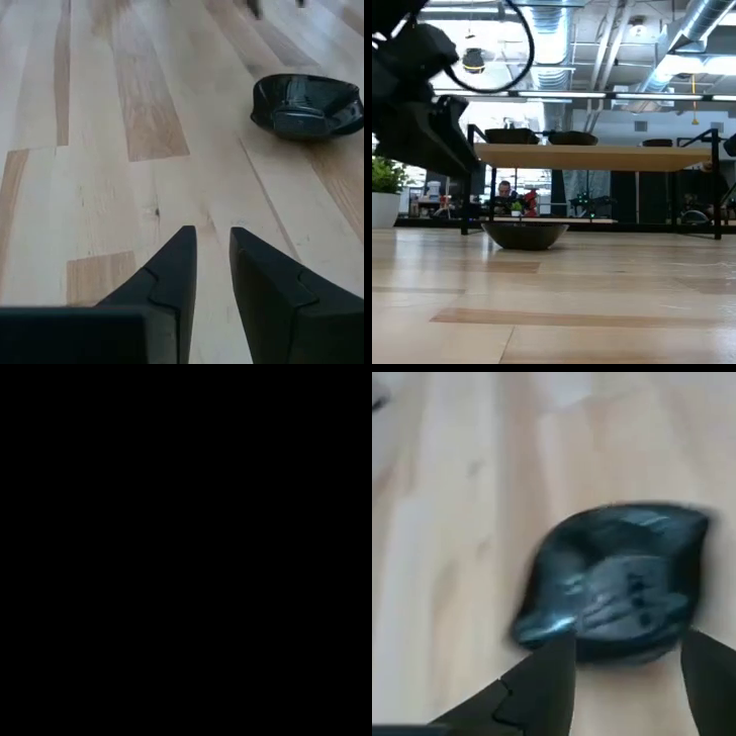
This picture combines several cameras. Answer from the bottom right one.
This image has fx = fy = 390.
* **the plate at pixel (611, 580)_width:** 8.4 centimetres.
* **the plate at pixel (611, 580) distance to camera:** 17.9 centimetres.
